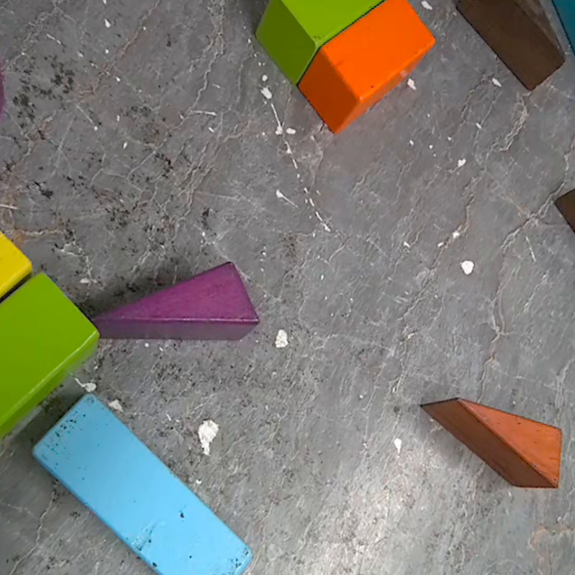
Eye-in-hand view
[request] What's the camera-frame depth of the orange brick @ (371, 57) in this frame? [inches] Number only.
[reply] 10.9
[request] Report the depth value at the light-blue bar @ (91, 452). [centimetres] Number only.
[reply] 21.6
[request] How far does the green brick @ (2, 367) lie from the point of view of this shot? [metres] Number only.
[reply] 0.197
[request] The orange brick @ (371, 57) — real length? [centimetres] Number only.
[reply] 6.5
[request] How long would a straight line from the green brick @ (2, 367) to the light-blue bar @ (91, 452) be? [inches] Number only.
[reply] 1.6
